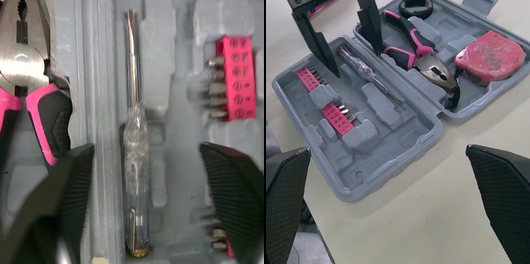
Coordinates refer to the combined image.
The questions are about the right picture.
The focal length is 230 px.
1. Edge to edge, how wide is the pink tape measure at column 493, row 51? I need it in cm.
5.7 cm
2. what is distance of the pink tape measure at column 493, row 51 to the camera
I need it in cm.
24.0 cm
3. How far is it from the pink tape measure at column 493, row 51 over to the black tape roll at column 416, row 4? I need it in cm.
14.4 cm
